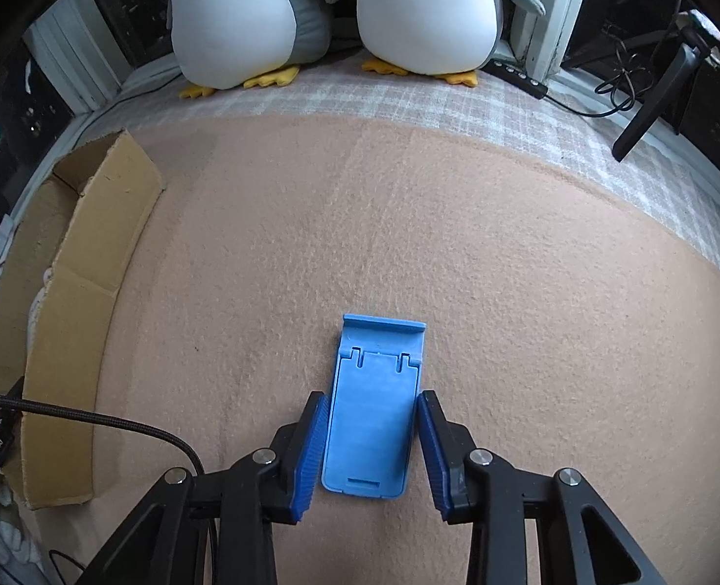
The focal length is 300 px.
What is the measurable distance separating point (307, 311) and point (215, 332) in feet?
0.170

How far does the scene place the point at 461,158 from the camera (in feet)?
0.571

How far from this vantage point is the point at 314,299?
147 mm

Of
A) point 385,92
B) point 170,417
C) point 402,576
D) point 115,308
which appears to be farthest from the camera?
point 385,92

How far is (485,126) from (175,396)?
270 millimetres

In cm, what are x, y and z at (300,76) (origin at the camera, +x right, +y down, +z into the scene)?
(-6.0, -21.4, 23.7)

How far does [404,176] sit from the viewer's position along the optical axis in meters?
0.171

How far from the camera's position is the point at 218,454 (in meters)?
0.122

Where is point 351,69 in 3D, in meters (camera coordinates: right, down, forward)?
(-0.011, -0.219, 0.235)

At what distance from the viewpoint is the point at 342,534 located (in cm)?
10.4

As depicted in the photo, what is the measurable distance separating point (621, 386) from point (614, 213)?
0.403ft

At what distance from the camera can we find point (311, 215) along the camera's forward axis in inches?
6.51

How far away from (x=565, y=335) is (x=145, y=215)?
0.278m

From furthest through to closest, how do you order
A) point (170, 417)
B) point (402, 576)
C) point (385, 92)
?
point (385, 92)
point (170, 417)
point (402, 576)

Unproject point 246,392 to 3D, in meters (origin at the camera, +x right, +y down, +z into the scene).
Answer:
(-0.055, 0.047, 0.132)

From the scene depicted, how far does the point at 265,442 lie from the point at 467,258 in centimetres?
13.5

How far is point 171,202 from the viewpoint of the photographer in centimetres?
18.6

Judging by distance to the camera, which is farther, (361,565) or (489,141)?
(489,141)

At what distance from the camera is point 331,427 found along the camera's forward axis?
114mm

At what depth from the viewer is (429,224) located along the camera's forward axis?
0.157 metres

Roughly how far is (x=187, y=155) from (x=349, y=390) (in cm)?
22.8

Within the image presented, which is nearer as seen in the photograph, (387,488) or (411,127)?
(387,488)

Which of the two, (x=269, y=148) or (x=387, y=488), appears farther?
(x=269, y=148)
